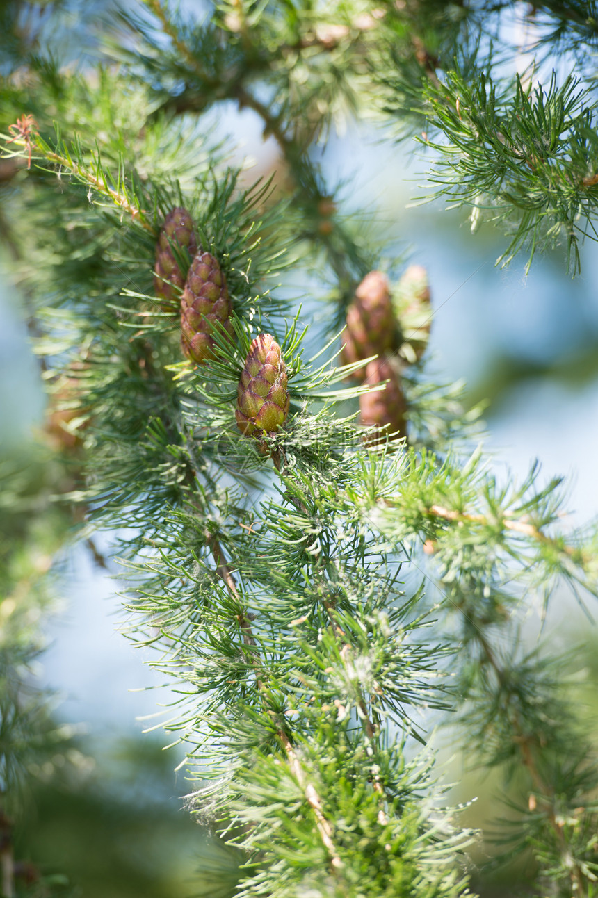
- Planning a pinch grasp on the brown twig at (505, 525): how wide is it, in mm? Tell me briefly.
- 3mm
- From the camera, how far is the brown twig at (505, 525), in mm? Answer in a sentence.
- The brown twig at (505, 525) sits about 238mm away.
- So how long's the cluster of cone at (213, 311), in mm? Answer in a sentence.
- It's 77mm long.
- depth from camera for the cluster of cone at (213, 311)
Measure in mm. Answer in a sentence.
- The camera is 266mm from the cluster of cone at (213, 311).
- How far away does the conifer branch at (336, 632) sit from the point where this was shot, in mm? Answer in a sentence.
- That's 239mm.
